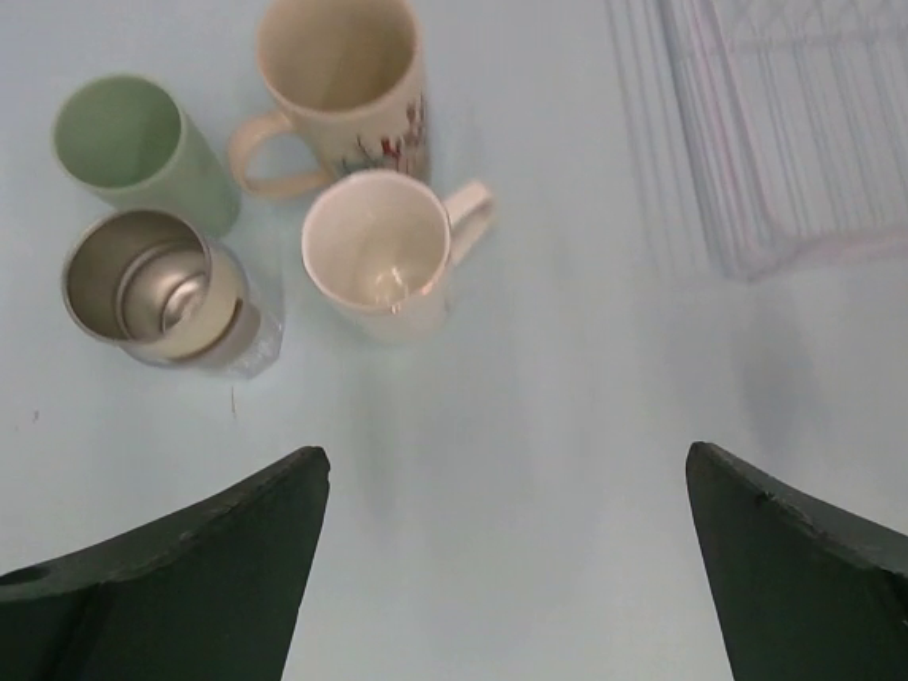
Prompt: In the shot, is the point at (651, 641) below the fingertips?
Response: Yes.

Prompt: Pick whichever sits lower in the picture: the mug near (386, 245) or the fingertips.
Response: The fingertips.

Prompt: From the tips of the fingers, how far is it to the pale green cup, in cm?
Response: 40.3 cm.

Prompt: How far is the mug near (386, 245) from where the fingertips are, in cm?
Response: 30.7 cm.

